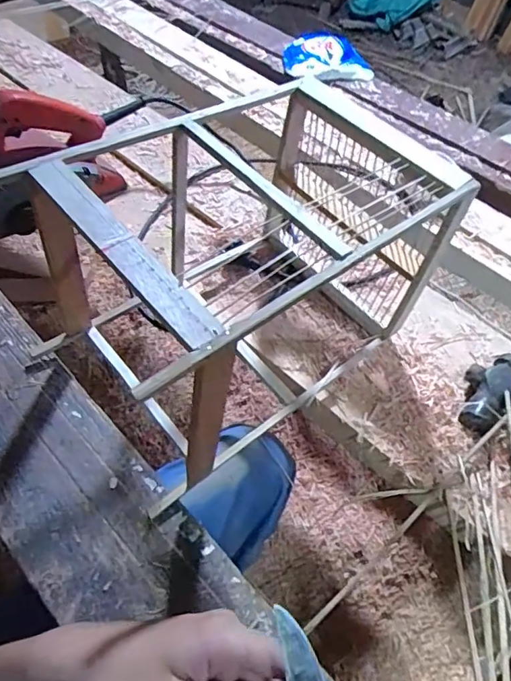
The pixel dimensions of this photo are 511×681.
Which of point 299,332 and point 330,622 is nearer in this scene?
point 299,332

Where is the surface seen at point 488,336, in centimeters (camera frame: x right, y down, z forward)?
(29.1, -0.5, 64.4)

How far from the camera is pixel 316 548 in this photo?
0.886 metres

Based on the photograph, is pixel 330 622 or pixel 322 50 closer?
pixel 330 622

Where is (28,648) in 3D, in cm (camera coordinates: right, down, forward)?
(-12.9, 17.5, 30.3)

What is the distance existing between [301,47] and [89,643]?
1104 mm

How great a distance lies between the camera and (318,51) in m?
1.072

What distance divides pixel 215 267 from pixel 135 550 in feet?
1.136

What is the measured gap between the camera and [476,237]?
0.767 meters

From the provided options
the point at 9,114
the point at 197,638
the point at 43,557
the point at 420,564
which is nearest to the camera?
the point at 197,638

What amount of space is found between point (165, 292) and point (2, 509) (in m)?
0.263

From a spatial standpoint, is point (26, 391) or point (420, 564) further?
point (420, 564)

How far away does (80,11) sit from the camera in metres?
1.026

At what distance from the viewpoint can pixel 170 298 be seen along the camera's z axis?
1.095 feet

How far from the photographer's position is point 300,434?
1.023 meters

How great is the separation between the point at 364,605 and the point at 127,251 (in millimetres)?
749

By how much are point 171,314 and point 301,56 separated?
927mm

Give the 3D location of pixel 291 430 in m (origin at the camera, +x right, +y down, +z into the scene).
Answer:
(0.069, 0.173, 1.006)

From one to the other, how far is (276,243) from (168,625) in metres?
0.488

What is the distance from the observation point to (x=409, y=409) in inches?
22.27

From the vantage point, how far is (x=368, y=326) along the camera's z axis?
61.9cm

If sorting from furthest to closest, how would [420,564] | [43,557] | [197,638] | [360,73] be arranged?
[360,73], [420,564], [43,557], [197,638]

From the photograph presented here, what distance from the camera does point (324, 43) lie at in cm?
106.7
